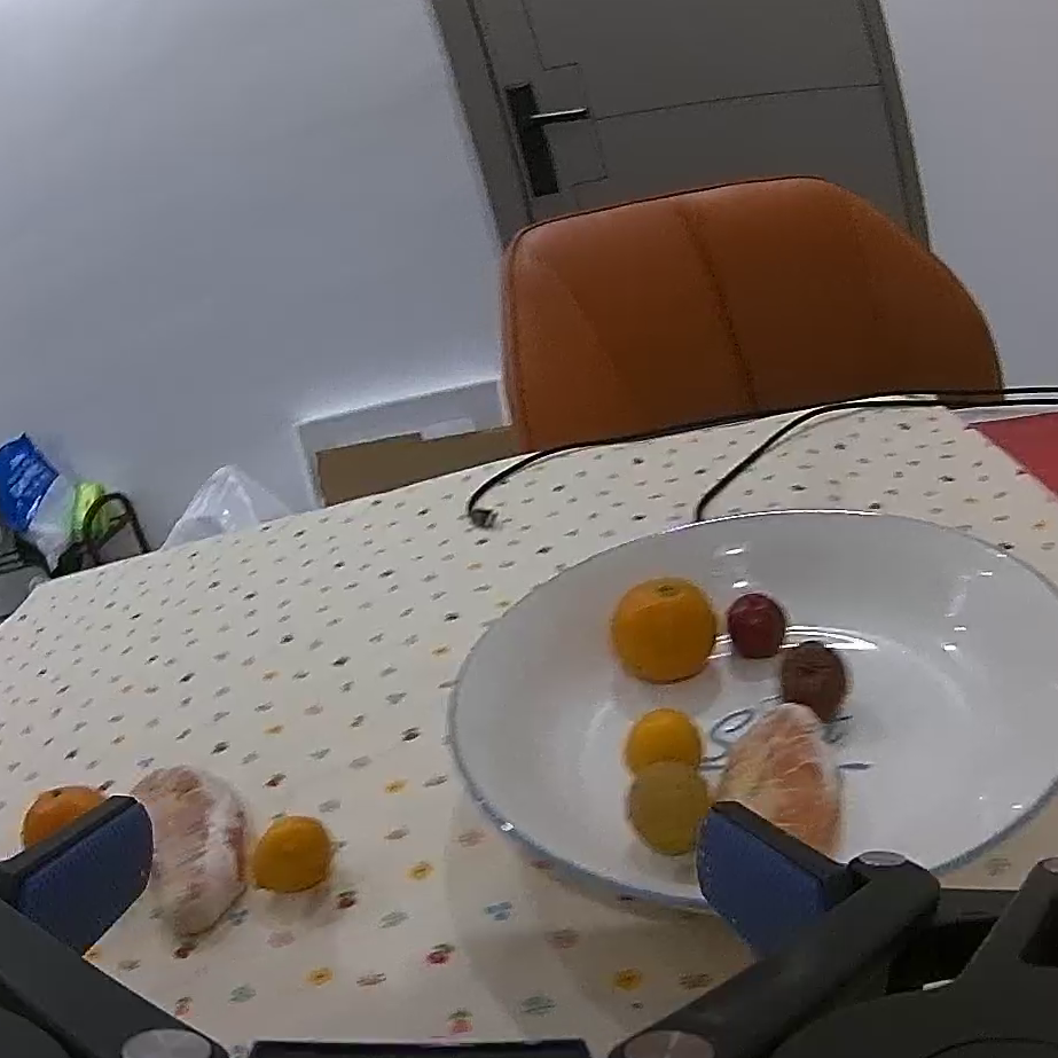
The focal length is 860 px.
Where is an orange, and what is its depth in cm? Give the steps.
Position in the image: (666, 627)
Edge pixels: (611, 630), (716, 630)
Span in the image = 716 - 611 = 105 px
Real span ≈ 3.9 cm
Distance = focal length × real span / span in the image = 860 × 3.9 / 105 = 31.9 cm
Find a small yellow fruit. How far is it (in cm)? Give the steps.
Position in the image: (666, 736)
Edge pixels: (625, 744), (700, 735)
Span in the image = √((700 - 625)² + (744 - 735)²) = 76 px
Real span ≈ 2.4 cm
Distance = focal length × real span / span in the image = 860 × 2.4 / 76 = 27.2 cm
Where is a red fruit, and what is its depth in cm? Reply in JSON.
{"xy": [754, 617], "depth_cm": 29.9}
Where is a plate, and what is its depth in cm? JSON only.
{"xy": [958, 731], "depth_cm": 23.2}
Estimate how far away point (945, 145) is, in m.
1.207
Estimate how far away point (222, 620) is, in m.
0.493
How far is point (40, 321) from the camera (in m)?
1.824
